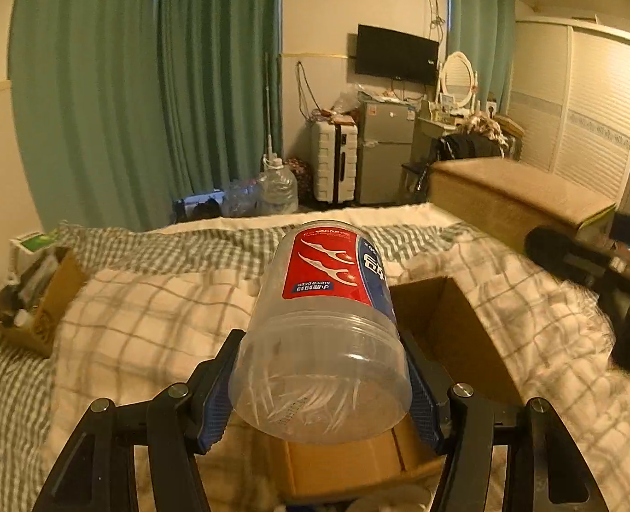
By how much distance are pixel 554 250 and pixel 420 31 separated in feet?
8.54

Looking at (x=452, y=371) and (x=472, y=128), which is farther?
(x=472, y=128)

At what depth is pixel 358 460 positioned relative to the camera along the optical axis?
0.24 m

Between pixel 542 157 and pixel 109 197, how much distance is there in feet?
10.44

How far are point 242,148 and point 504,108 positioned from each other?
2580mm

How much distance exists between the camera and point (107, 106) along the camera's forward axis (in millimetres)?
939

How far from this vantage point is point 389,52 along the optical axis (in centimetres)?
175.9

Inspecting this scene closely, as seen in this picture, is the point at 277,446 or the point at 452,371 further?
the point at 452,371

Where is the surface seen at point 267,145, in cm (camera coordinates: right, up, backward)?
(-38.6, 90.2, -216.7)

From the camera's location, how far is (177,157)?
6.448 ft

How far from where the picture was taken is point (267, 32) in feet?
5.37

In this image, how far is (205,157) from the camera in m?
2.09

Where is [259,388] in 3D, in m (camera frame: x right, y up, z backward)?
(-0.017, -0.039, -0.076)

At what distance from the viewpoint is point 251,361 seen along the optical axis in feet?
0.26

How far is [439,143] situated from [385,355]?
1508 millimetres

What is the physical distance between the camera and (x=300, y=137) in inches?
84.20
